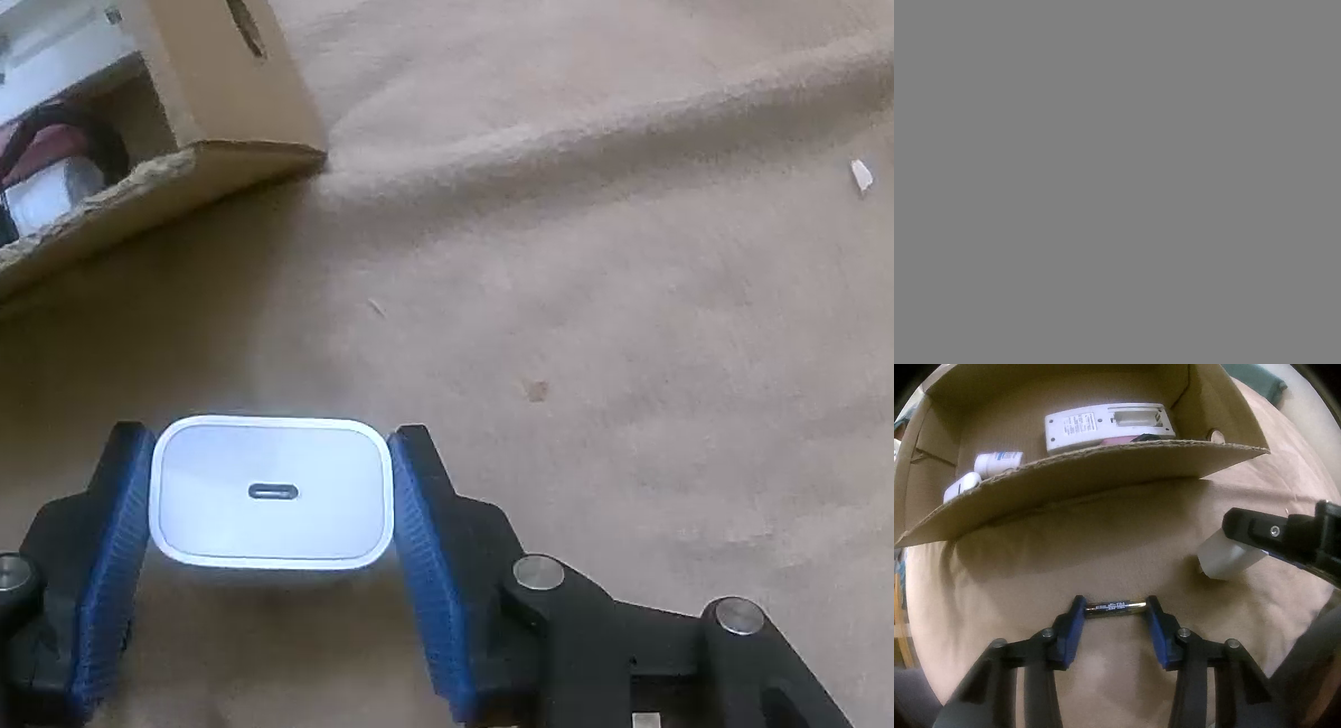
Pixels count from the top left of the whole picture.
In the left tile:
**Question:** If you measured straight from the surface at column 332, row 172 to the surface at column 377, row 651 with a ruler, what would you get?
**Answer:** 11.5 centimetres

**Question:** If you measured straight from the white charger near column 269, row 490 to the surface at column 727, row 98 with a ruler, what would you get?
**Answer:** 13.1 centimetres

**Question:** If you measured straight from the surface at column 136, row 31 to the surface at column 713, row 470 with a ruler, what would you get?
**Answer:** 13.7 centimetres

